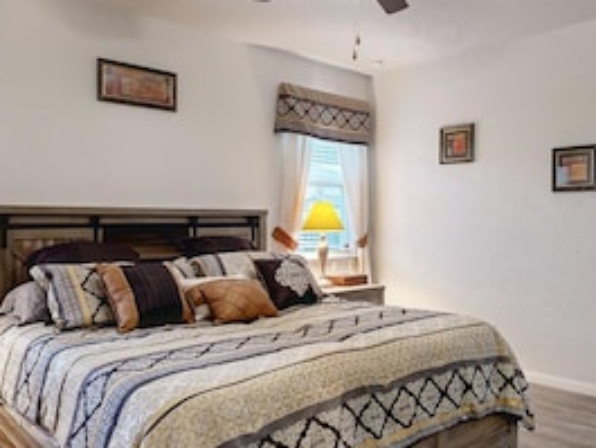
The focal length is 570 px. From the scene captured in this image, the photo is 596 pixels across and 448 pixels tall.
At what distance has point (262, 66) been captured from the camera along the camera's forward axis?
15.1 feet

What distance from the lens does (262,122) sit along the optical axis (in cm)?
460

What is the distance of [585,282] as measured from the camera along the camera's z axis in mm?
4004

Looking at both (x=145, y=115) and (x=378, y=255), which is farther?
(x=378, y=255)

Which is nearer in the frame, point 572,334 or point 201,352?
point 201,352

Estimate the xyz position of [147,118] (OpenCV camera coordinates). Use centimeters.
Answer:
(-105, -73, 398)

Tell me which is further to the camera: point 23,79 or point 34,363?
point 23,79

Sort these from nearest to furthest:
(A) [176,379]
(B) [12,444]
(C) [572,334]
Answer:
1. (A) [176,379]
2. (B) [12,444]
3. (C) [572,334]

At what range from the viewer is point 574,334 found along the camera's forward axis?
4063mm

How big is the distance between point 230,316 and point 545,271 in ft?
8.59

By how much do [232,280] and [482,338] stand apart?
50.1 inches

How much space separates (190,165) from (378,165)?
78.5 inches

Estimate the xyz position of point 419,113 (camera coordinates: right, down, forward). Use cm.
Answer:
(109, -99, 506)

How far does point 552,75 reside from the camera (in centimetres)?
417

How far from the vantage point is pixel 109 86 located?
3763mm

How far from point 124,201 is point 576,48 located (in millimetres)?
3357

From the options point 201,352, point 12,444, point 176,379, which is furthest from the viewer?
point 12,444

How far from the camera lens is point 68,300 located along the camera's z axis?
269 centimetres

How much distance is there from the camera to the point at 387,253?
5.31 metres

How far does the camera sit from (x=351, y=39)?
14.5ft

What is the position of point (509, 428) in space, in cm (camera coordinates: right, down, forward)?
(106, 102, 279)

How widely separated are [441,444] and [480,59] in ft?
10.8

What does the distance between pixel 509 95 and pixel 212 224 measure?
8.22 ft
